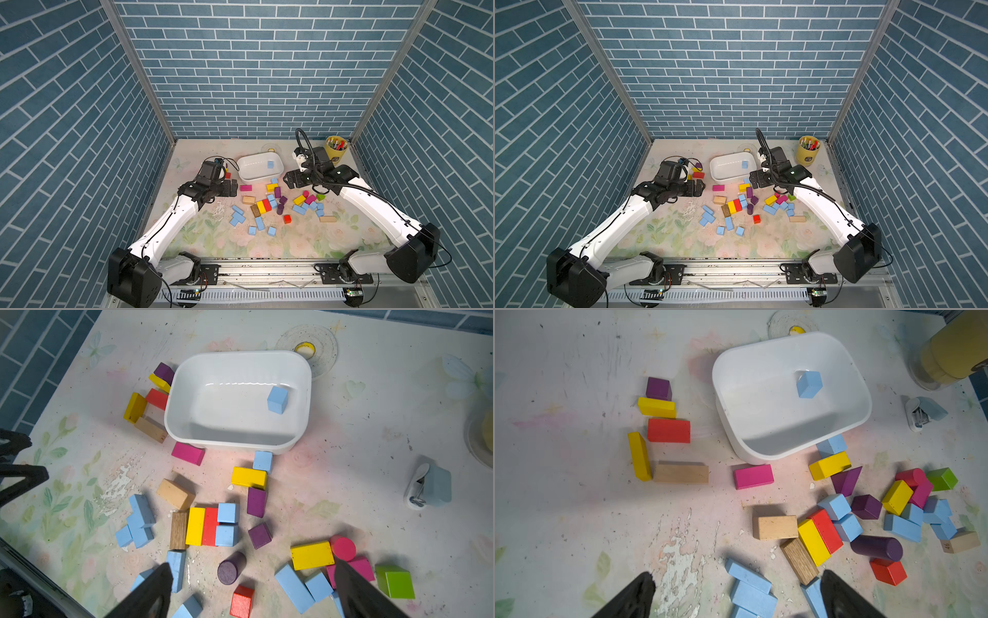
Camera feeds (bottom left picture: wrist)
(1) Determine the lateral and vertical displacement of the end effector required to align it with the cube at [277, 399] in the tool frame. Use inches.
Solution: 1.9 inches right, 2.1 inches up
(2) Question for the scene: gripper goes 11 inches ahead in its facing direction — is the small stapler at [427, 486] still beyond it? Answer yes or no.
Solution: no
(3) Estimate how much forward motion is left before the fingertips draw even with the cube at [277, 399]. Use inches.
Solution: approximately 10.6 inches
